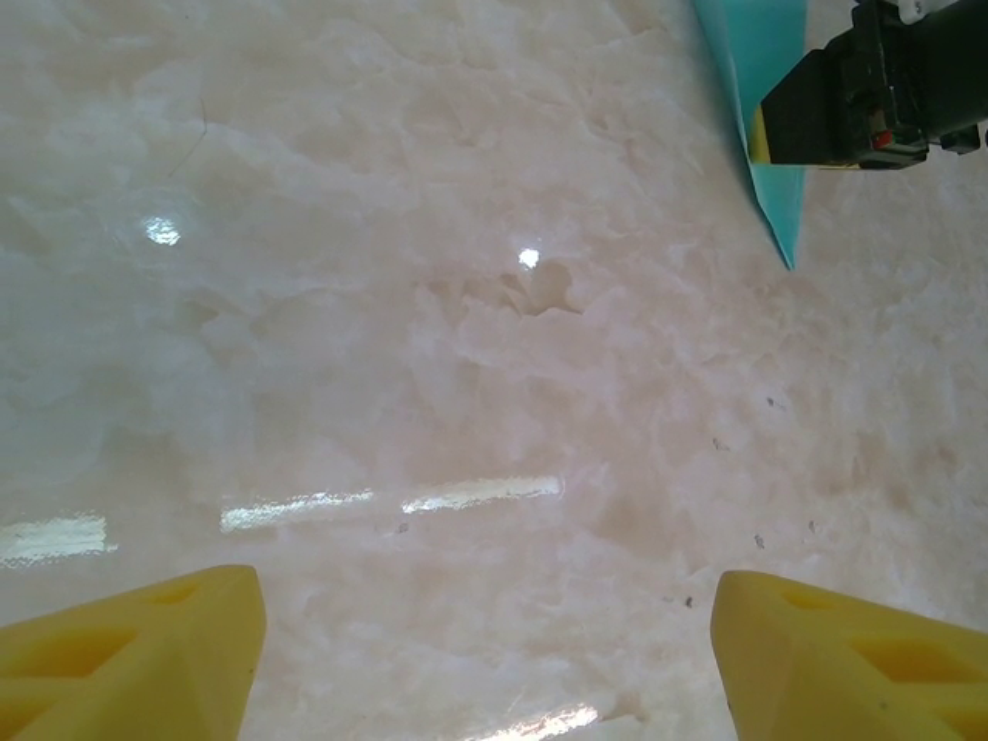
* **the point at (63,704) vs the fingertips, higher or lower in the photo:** Lower.
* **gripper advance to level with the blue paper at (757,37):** 12.1 inches.
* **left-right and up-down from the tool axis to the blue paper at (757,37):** Right: 5.7 inches; up: 3.7 inches.
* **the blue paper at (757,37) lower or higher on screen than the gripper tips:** Higher.
